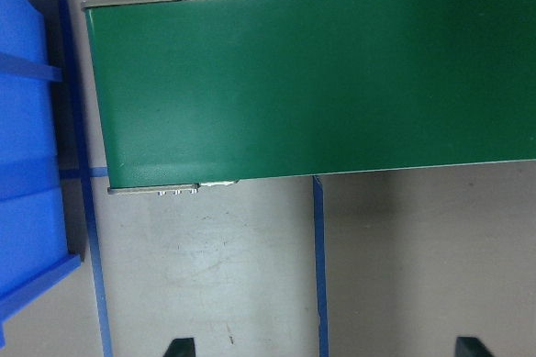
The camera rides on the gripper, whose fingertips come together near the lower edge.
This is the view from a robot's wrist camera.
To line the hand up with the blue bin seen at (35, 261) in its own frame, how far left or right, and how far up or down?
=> Left by 24.8 centimetres; down by 2.7 centimetres
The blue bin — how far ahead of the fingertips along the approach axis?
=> About 22.0 centimetres
